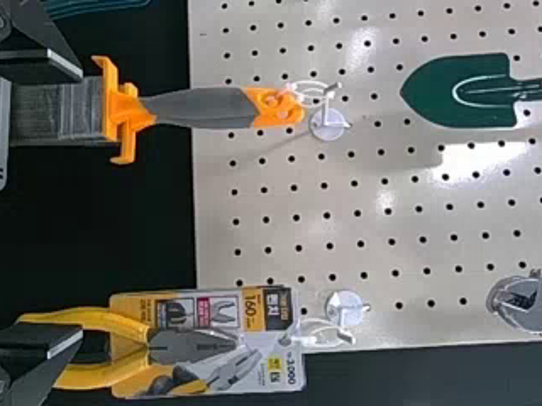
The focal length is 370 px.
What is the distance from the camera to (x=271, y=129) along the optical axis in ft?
1.39

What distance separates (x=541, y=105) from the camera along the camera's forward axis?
0.43 meters

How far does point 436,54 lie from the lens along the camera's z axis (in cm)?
44.1

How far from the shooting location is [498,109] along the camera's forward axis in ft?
1.21

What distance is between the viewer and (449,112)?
0.37 m
